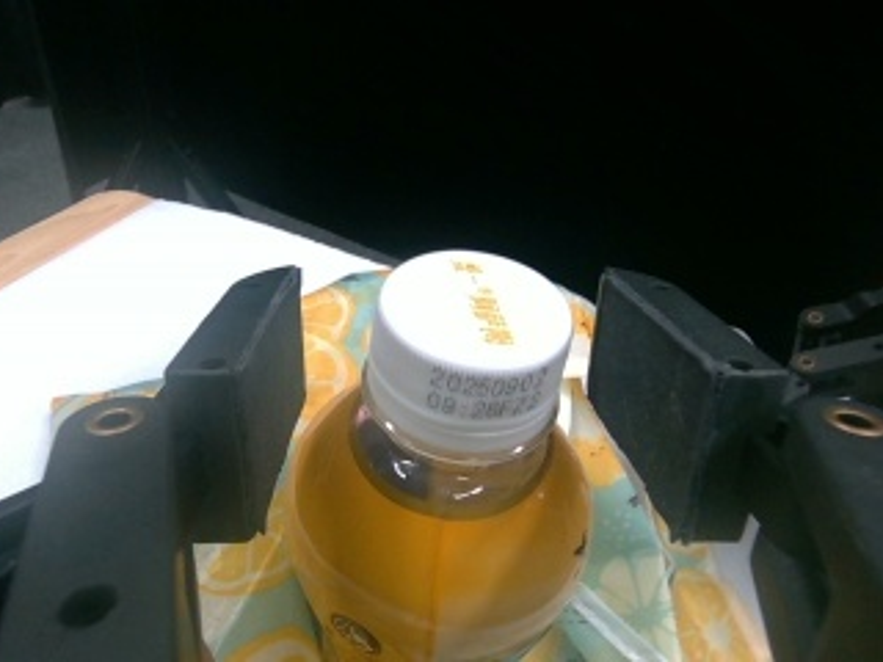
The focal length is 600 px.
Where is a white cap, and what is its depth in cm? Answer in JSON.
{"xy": [473, 324], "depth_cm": 8.8}
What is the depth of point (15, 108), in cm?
215.2
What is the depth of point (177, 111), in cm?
134.8
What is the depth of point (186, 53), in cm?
126.8
